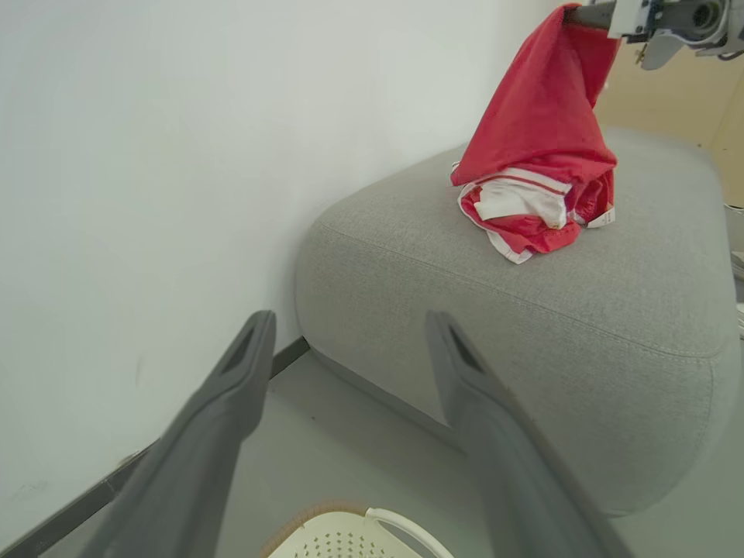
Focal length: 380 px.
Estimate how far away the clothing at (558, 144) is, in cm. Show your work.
Real size ~ 17.1 cm
Edge pixels: (488, 107), (612, 173)
Apparent size = sqrt((612 - 488)**2 + (173 - 107)**2) = 140 px
Depth = focal length * real size / apparent size = 380 * 17.1 / 140 = 46.4 cm
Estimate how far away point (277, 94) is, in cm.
52.0
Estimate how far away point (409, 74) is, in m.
0.734
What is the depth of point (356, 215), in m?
0.564
